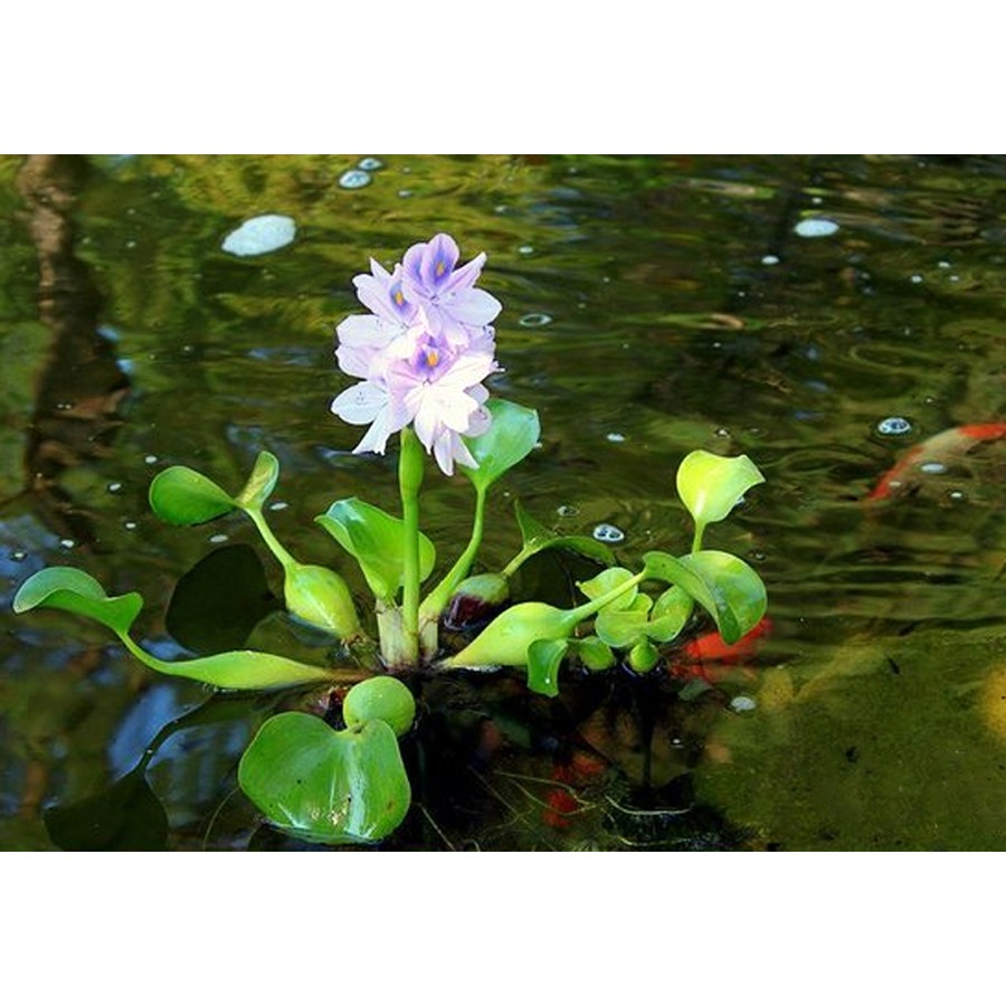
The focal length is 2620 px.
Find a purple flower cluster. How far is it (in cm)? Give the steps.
Pixel: (419, 352)
Endpoints: (435, 236), (442, 468)
Size in the image = sqrt((442 - 435)^2 + (468 - 236)^2) = 232 px
True size ≈ 10.2 cm
Distance from the camera = focal length * true size / size in the image = 2620 * 10.2 / 232 = 115.2 cm
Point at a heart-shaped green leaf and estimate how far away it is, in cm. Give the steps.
Pixel: (328, 779)
Endpoints: (243, 759), (410, 799)
Size in the image = sqrt((410 - 243)^2 + (799 - 759)^2) = 172 px
True size ≈ 7.7 cm
Distance from the camera = focal length * true size / size in the image = 2620 * 7.7 / 172 = 117.3 cm
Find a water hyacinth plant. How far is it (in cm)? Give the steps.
Pixel: (394, 558)
Endpoints: (215, 686), (746, 457)
Size in the image = sqrt((746 - 215)^2 + (686 - 457)^2) = 578 px
True size ≈ 27.1 cm
Distance from the camera = focal length * true size / size in the image = 2620 * 27.1 / 578 = 122.8 cm
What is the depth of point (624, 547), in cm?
136.8
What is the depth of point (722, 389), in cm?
153.6
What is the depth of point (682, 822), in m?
1.206
